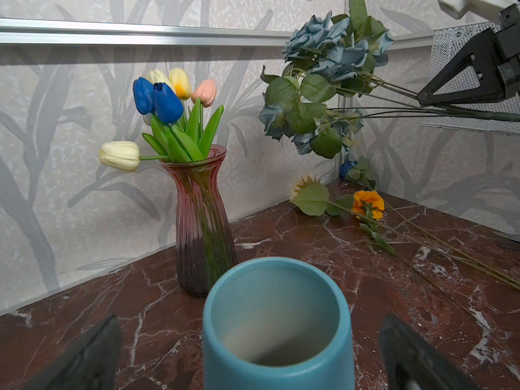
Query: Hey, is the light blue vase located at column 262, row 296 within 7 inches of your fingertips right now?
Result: Yep
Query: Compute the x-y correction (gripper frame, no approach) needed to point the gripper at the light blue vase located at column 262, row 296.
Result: 0.3 inches right and 1.8 inches down
